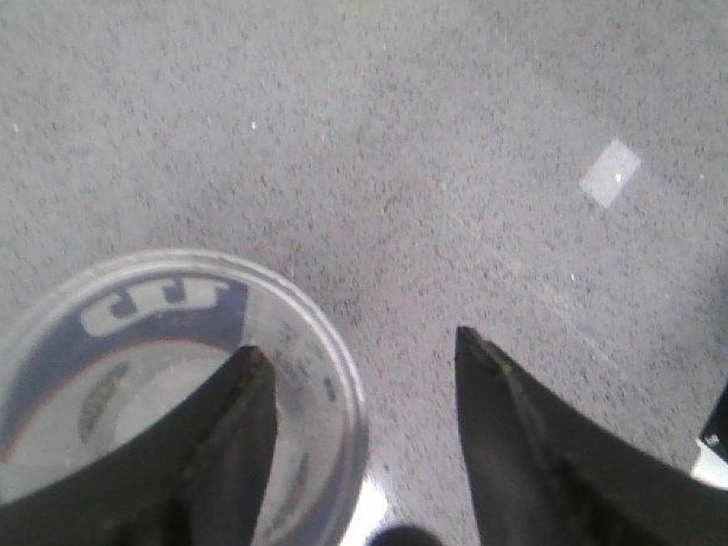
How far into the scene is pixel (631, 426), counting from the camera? Around 14.3 inches.
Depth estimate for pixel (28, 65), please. Around 13.5 inches.
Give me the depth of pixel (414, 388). Around 13.4 inches.
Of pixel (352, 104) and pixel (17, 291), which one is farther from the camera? Pixel (352, 104).
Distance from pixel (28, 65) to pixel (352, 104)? Around 7.8 inches.
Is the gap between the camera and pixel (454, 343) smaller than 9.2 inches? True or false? False.
